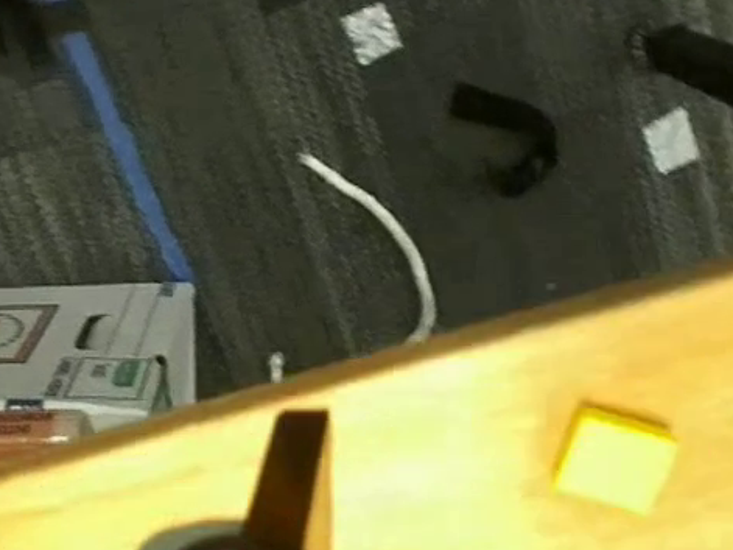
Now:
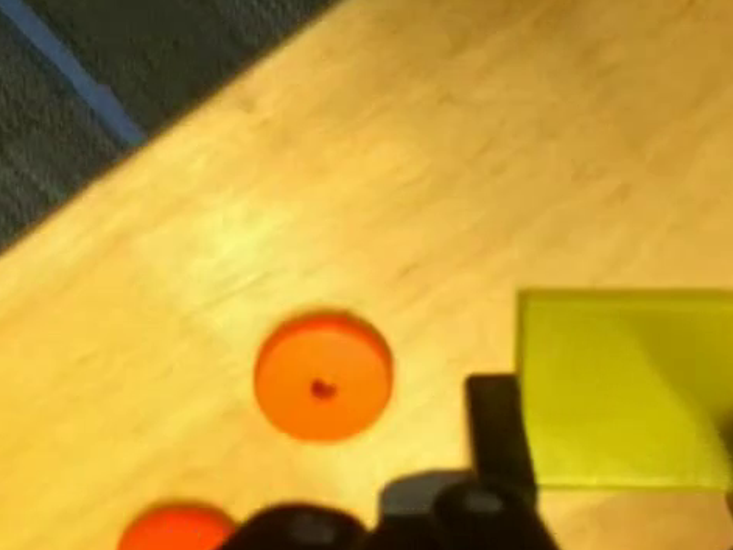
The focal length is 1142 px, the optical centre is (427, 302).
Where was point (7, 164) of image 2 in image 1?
[13, 169]
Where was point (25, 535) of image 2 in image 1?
out of view
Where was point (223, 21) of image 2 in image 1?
[255, 112]
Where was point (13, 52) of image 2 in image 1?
[57, 74]
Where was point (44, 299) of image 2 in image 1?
[120, 489]
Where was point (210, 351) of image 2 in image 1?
out of view
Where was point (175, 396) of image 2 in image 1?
out of view
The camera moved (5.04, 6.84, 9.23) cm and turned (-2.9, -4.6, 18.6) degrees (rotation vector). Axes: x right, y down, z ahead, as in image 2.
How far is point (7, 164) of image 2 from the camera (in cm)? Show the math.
Match in image 1: (13, 169)
Lens distortion: small
With the camera's turn undone = (13, 169) rotated by (2.9, 4.6, -18.6) degrees = (82, 237)
Shift in x = 82 - 7 = 75 px
Pixels from centre = 82 - 427 = -345 px
Depth = (focal length * move right - pixels from centre * move ahead) / shift = (1142 * 5.04 - (-345) * 9.23) / 75 = (5755.68 - (-3184.35)) / 75 = 8940.03 / 75 = 119.2 cm
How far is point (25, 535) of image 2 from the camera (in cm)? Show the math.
Match in image 1: out of view, so can't triangulate
Estimated depth ≈ 32.6 cm
